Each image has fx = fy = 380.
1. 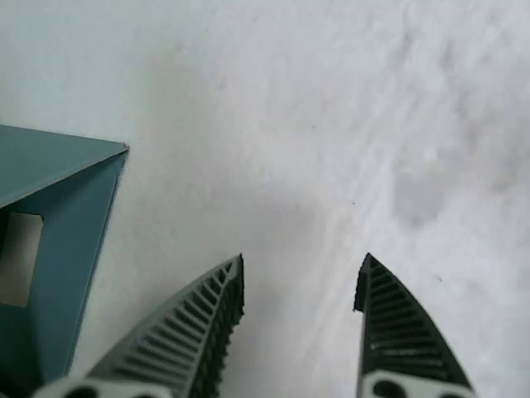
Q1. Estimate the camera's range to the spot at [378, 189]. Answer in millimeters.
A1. 152

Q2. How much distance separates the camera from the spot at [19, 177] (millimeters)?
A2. 131

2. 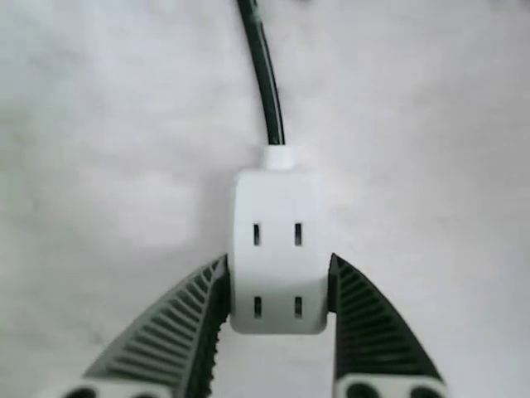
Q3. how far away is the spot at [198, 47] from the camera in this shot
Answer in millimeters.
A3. 99

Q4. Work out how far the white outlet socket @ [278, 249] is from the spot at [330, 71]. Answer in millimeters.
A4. 52

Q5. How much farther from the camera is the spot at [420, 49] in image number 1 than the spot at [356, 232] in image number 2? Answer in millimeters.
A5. 35

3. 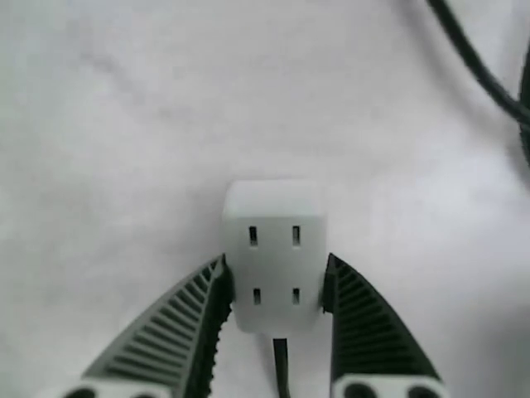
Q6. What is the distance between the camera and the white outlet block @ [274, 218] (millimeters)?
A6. 99

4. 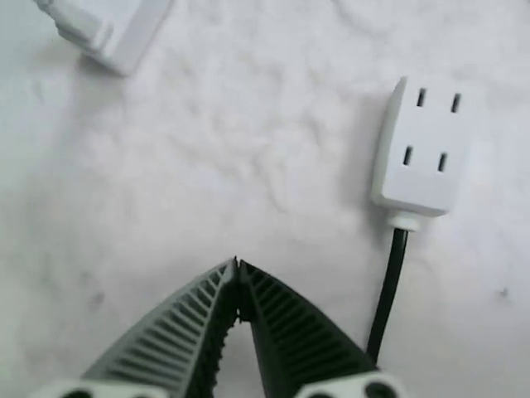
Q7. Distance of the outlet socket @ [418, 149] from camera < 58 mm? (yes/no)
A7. No

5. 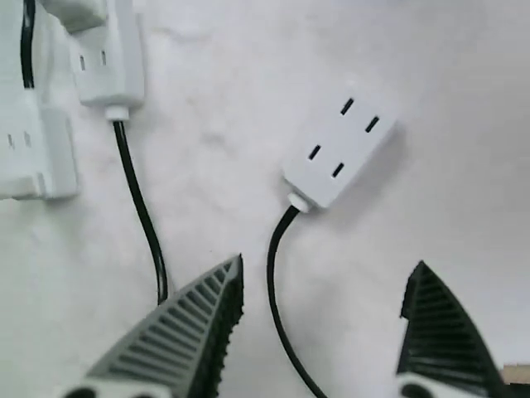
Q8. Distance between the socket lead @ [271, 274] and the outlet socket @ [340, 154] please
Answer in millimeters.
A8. 61

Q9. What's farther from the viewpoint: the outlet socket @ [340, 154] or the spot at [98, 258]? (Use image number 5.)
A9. spot at [98, 258]

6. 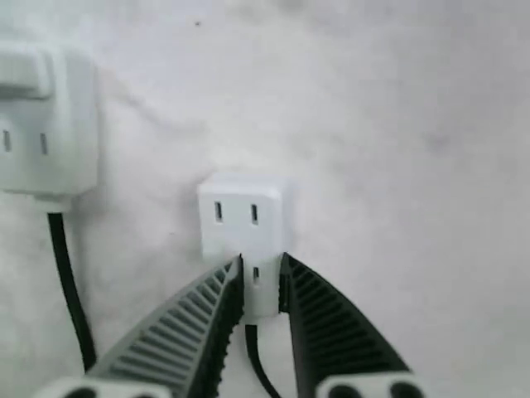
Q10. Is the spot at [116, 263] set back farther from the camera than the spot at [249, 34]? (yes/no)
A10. Yes

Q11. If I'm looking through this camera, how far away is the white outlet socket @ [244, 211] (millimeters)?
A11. 122

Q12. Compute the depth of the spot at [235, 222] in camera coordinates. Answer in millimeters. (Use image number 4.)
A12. 145

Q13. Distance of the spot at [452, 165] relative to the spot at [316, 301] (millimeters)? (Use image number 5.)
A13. 82

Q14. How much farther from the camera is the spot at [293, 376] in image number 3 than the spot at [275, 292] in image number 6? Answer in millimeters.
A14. 27

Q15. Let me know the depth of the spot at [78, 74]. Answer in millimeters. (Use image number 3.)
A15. 85

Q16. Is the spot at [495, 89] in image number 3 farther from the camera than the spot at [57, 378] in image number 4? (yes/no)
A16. No

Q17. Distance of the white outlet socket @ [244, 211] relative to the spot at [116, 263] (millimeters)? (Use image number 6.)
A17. 55

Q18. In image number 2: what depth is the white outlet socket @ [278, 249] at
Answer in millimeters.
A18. 110

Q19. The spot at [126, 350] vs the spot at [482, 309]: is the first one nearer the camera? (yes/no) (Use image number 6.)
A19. Yes

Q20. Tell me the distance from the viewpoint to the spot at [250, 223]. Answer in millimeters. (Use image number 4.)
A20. 144

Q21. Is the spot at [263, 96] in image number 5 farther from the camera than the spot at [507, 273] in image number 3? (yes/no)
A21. Yes

